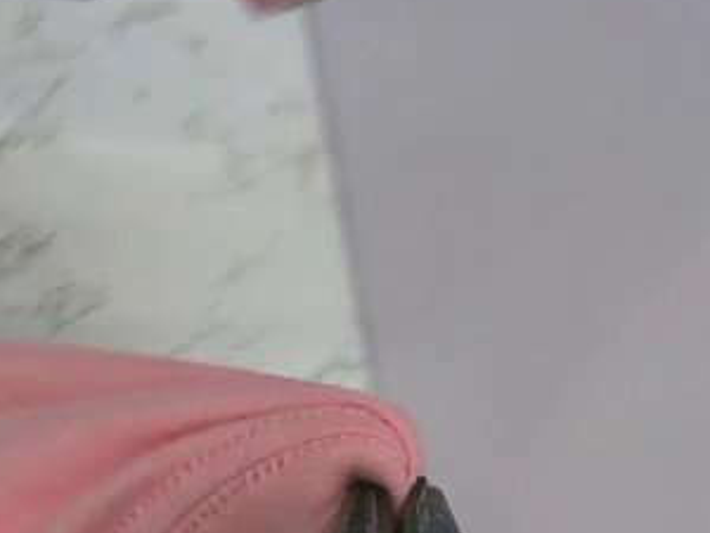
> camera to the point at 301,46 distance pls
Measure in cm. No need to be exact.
78 cm.
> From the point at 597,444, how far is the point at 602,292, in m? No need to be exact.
0.10 m.
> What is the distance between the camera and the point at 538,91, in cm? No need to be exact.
64 cm.
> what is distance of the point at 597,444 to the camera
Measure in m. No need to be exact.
0.59 m.
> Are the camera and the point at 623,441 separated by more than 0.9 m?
No.
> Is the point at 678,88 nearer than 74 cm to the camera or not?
Yes.
